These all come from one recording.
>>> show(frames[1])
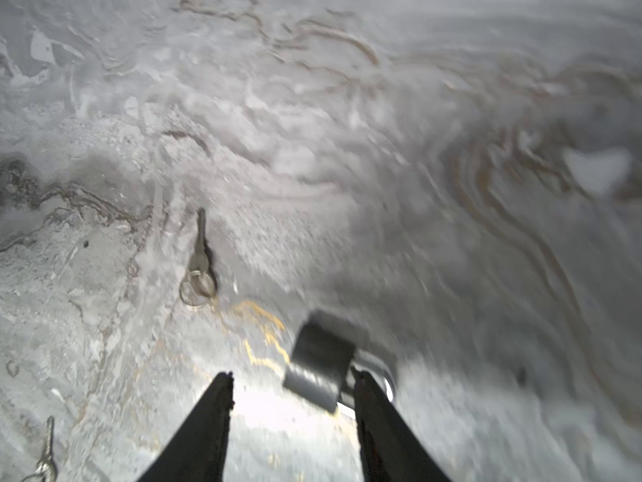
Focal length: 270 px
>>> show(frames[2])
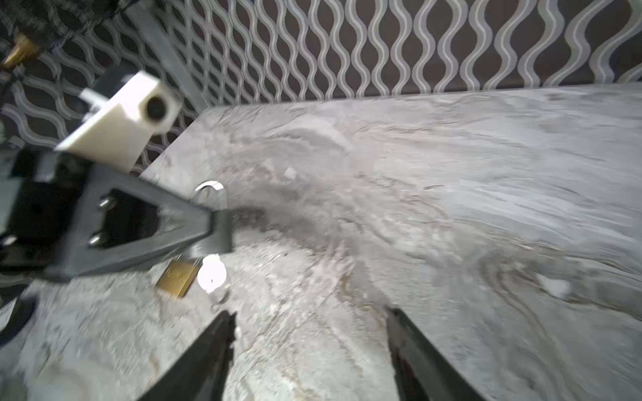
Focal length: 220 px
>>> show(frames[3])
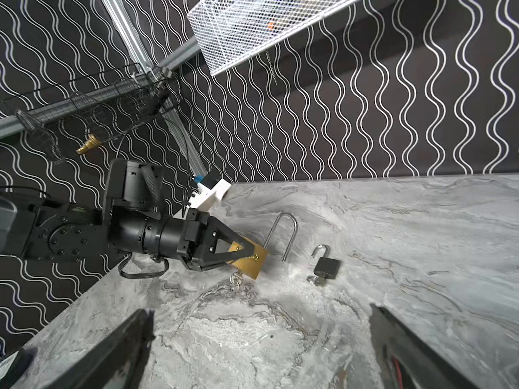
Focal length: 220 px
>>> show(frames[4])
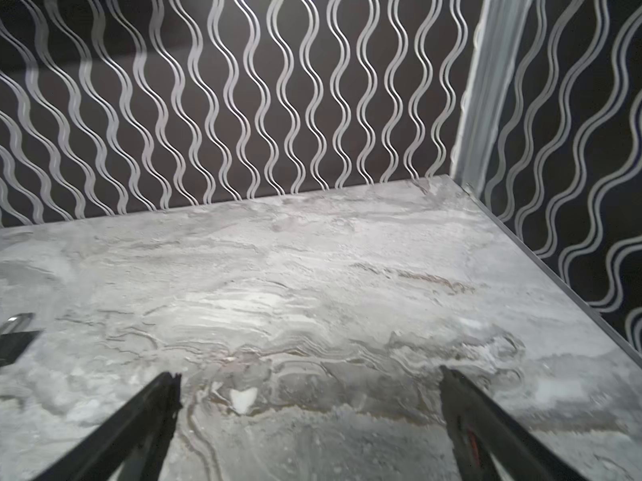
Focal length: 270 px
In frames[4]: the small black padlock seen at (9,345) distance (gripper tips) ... 34 cm
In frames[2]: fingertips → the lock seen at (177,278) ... 32 cm
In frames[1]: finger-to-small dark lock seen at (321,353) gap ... 4 cm
